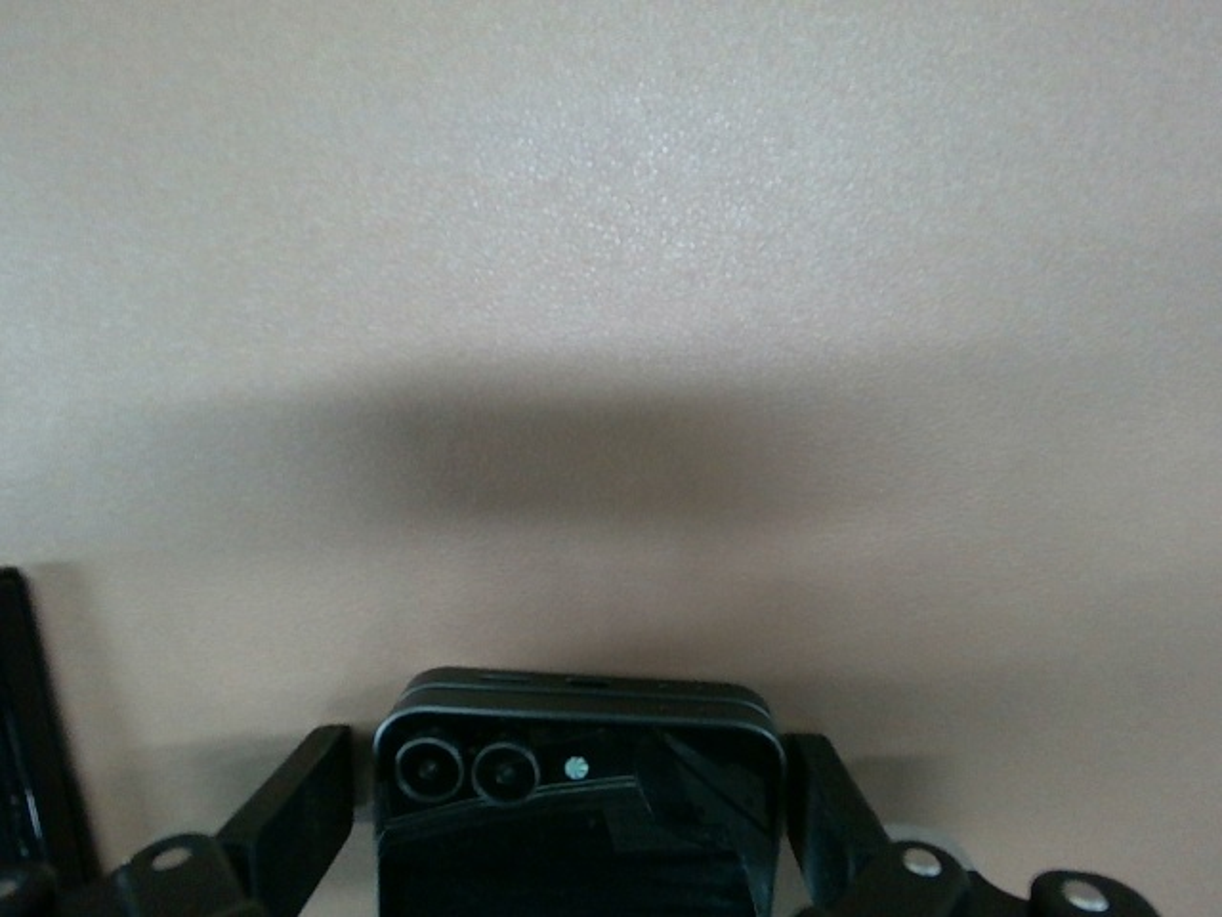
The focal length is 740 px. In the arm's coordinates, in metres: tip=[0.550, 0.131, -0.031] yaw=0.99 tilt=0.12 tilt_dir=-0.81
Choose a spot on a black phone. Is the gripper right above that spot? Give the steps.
Black phone: pixel (537, 793)
Spot straight below the gripper: (570, 746)
Error right in the image ≈ -0.002 m
Error up in the image ≈ 0.013 m, after correcting for the viewing angle (in raw pixels, the point is below the landing spot)
Image right, in the arm's axes = (cos(yaw), sin(yaw)) = (cos(0.99), sin(0.99)) = (0.549, 0.836)
Image up, in the arm's axes = (-sin(yaw), cos(yaw)) = (-0.836, 0.549)
Move = error right × image right + error up × image up = -0.002 × (0.549, 0.836) + 0.013 × (-0.836, 0.549) = (-0.012, 0.005) m
Goal = tip + move = (0.550, 0.131) + (-0.012, 0.005) = (0.538, 0.136) m
Distance to move = √((-0.012)² + 0.005²) = 0.013 m
Lined up (within 0.02 m)? 0.013 < 0.02, so yes
